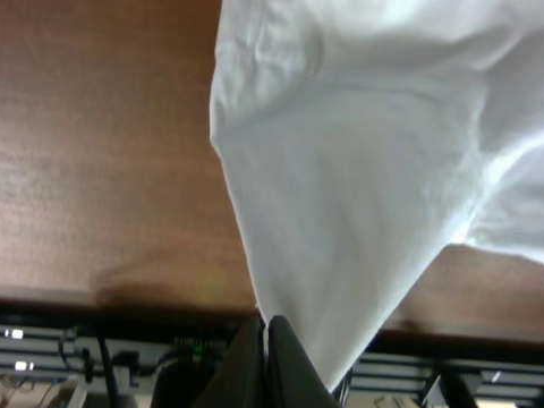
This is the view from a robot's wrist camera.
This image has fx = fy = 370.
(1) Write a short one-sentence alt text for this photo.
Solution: A dark gripper reaches the corner of a white cloth on a wooden table.
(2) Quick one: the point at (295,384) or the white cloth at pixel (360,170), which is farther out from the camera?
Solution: white cloth at pixel (360,170)
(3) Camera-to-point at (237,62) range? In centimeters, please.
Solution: 21.6
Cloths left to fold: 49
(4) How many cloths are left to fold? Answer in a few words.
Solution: 49 cloths
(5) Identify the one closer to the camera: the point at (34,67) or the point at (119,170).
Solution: point at (34,67)
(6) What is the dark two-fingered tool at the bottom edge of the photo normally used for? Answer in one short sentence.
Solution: It is used to grasp and hold objects.
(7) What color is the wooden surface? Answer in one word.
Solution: Brown
